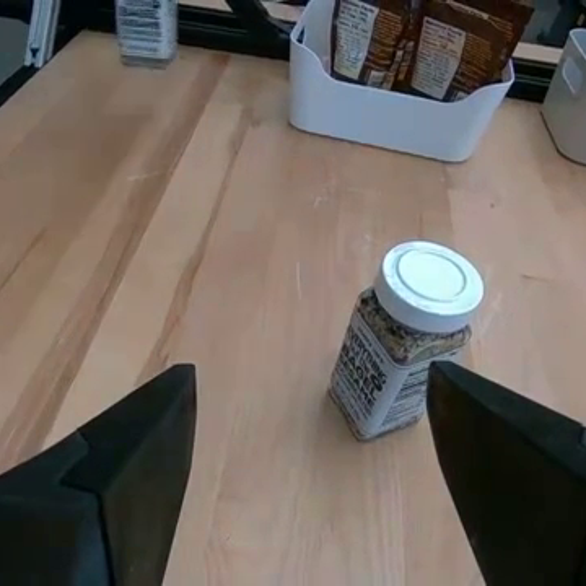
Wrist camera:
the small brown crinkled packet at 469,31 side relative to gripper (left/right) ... Right
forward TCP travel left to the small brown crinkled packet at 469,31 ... 15 inches
